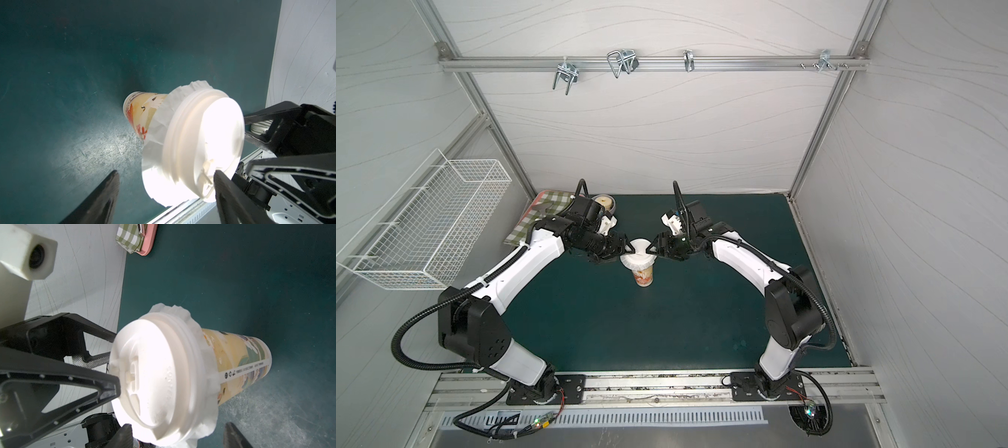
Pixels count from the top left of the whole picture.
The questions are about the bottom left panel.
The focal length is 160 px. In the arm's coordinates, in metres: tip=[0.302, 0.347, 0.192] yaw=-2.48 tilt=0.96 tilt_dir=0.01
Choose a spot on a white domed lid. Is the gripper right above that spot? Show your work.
White domed lid: at (159, 381)
Where the gripper would land: (174, 434)
Offset right in the image ≈ -0.011 m
Offset up in the image ≈ 0.027 m
Image right, in the arm's axes = (cos(yaw), sin(yaw)) = (cos(-2.48), sin(-2.48)) = (-0.789, -0.614)
Image up, in the arm's axes = (-sin(yaw), cos(yaw)) = (0.614, -0.789)
Move = offset right × image right + offset up × image up = -0.011 × (-0.789, -0.614) + 0.027 × (0.614, -0.789) = (0.025, -0.015) m
Goal = tip + move = (0.302, 0.347) + (0.025, -0.015) = (0.327, 0.332) m
Distance to move = √(0.025² + (-0.015)²) = 0.029 m
Lined up (within 0.02 m)? 0.029 ≥ 0.02, so no
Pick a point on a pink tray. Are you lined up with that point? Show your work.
Pink tray: at (151, 234)
Where the gripper would land: (174, 434)
Offset right in the image ≈ -0.262 m
Offset up in the image ≈ 0.327 m
Image right, in the arm's axes = (cos(yaw), sin(yaw)) = (cos(-2.48), sin(-2.48)) = (-0.789, -0.614)
Image up, in the arm's axes = (-sin(yaw), cos(yaw)) = (0.614, -0.789)
Move = offset right × image right + offset up × image up = -0.262 × (-0.789, -0.614) + 0.327 × (0.614, -0.789) = (0.407, -0.097) m
Goal = tip + move = (0.302, 0.347) + (0.407, -0.097) = (0.709, 0.250) m
Distance to move = √(0.407² + (-0.097)²) = 0.418 m
Lined up (within 0.02 m)? 0.418 ≥ 0.02, so no
